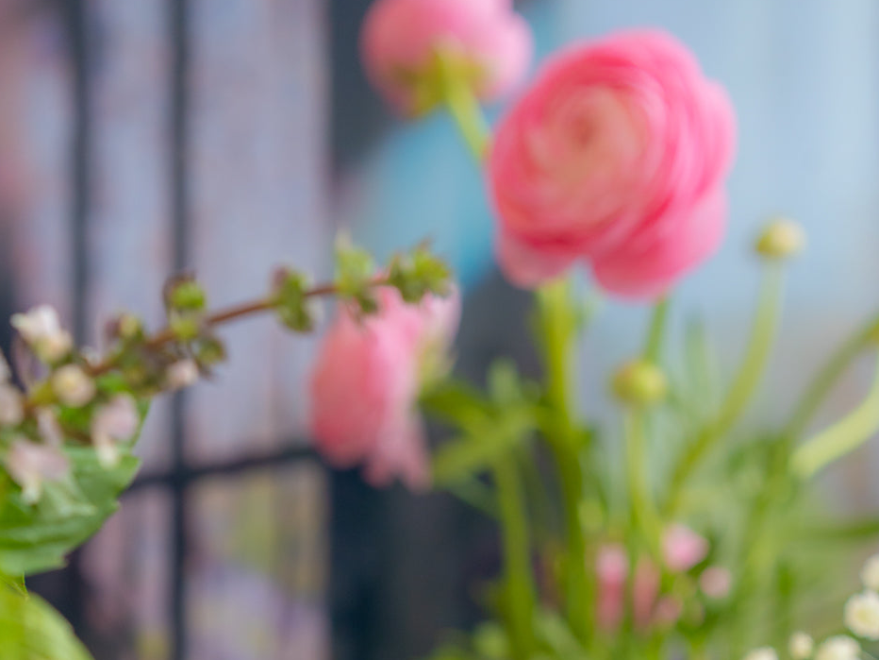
Give me the depth of pixel (260, 14).
A) 14.7 inches
B) 30.8 inches
Answer:
B) 30.8 inches
Say whether the pink ranunculus flower at (614, 166) sits closer to the lens than pixel (16, 38) does.
A) Yes
B) No
Answer:
A) Yes
How far is pixel (133, 23) from where the picture was taken?
A) 30.3 inches
B) 15.7 inches
Answer:
A) 30.3 inches
Next, the distance between pixel (142, 562) and the pink ranunculus flower at (614, 166).
A) 11.6 inches
B) 5.6 inches
C) 2.7 inches
Answer:
A) 11.6 inches
Please give distance of pixel (133, 23) from pixel (260, 14).
A) 2.0 inches
B) 0.6 inches
C) 1.1 inches
D) 3.8 inches
Answer:
A) 2.0 inches
If I'm looking through this camera, how far away is pixel (142, 562)?
A) 52.9 inches
B) 92.2 inches
C) 17.4 inches
D) 30.3 inches
Answer:
D) 30.3 inches
